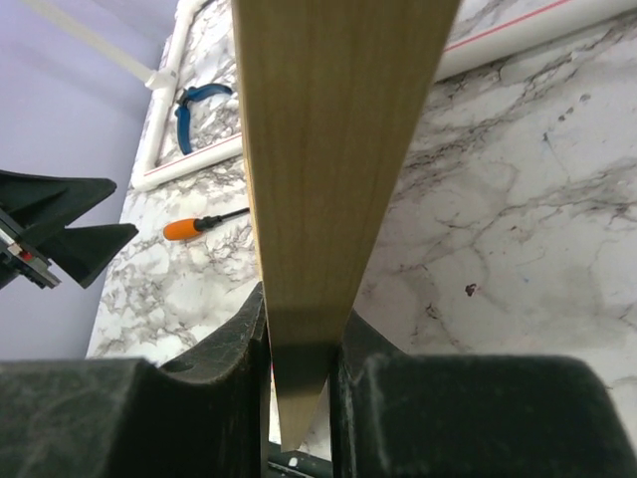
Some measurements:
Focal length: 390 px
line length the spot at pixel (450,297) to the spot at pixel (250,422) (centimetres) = 23.2
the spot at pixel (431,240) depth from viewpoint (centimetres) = 31.4
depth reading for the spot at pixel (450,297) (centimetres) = 29.1
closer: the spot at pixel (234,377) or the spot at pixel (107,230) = spot at pixel (234,377)
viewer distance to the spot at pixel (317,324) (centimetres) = 9.5
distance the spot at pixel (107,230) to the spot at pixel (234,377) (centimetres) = 39.5
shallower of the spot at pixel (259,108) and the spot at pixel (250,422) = spot at pixel (259,108)
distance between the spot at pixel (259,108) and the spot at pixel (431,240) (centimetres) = 28.4
